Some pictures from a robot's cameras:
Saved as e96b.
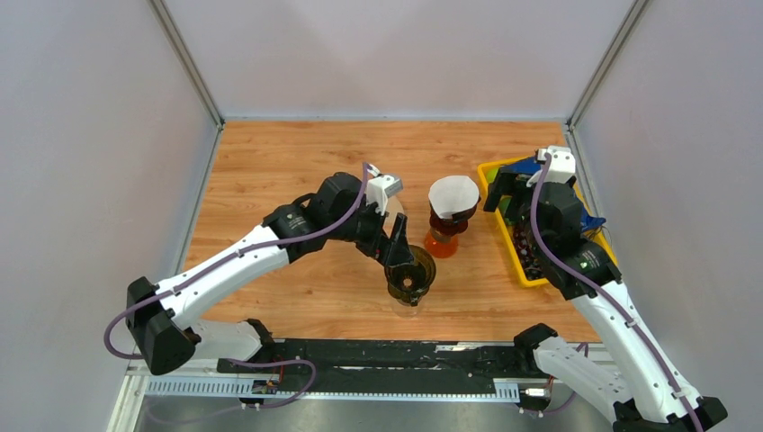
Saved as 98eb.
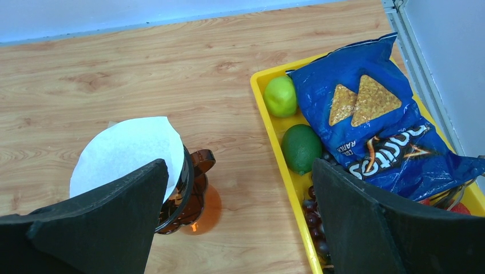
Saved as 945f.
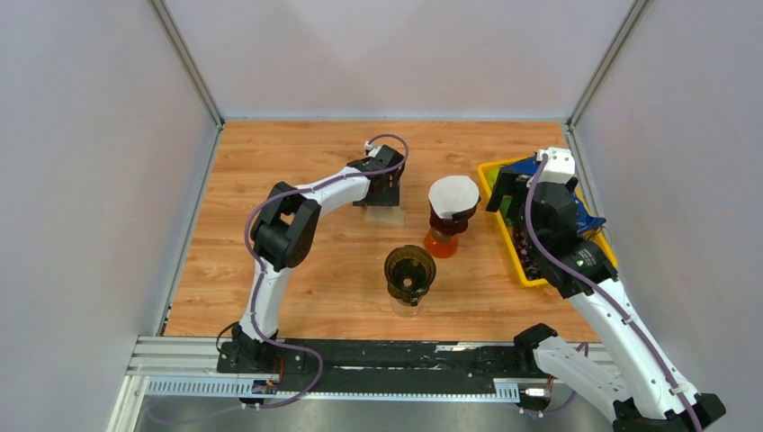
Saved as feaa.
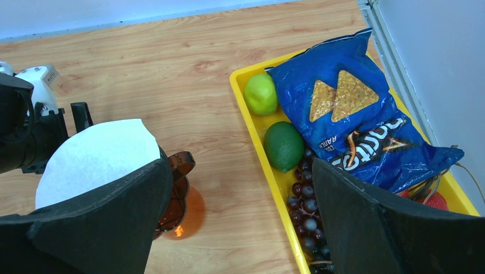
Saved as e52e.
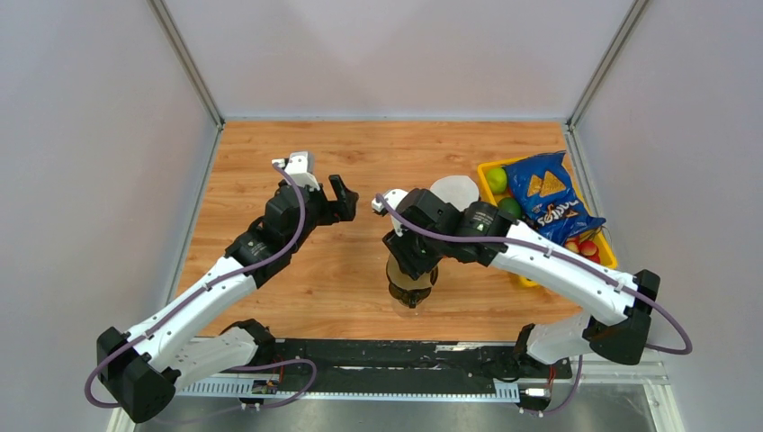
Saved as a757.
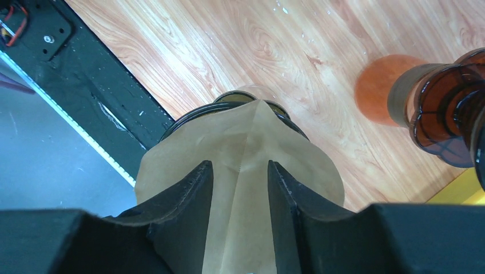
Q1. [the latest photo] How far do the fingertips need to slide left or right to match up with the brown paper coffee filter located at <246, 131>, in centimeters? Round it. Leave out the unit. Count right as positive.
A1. +1

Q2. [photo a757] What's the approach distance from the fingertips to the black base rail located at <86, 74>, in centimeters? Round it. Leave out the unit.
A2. 21

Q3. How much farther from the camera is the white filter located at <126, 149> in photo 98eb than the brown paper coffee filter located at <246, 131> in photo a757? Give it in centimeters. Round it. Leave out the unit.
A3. 8

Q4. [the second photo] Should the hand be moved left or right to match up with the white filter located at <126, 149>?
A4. left

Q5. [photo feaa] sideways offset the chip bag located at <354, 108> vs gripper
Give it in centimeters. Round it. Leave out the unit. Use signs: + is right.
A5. +16

